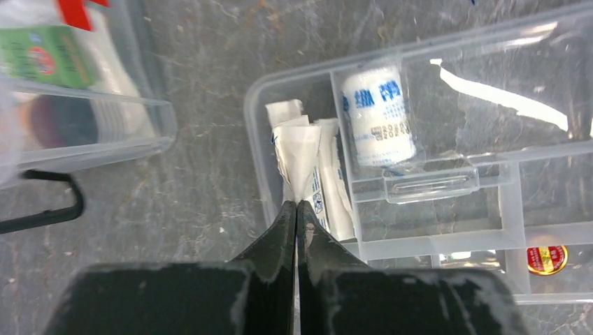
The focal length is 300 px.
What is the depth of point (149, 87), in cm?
21.7
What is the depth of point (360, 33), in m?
0.19
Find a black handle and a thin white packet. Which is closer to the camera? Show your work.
Black handle: at (48, 218), depth ≈ 17.4 cm
Thin white packet: at (338, 209), depth ≈ 20.2 cm
Comparison: 17.4 < 20.2
Answer: black handle
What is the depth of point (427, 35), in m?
0.18
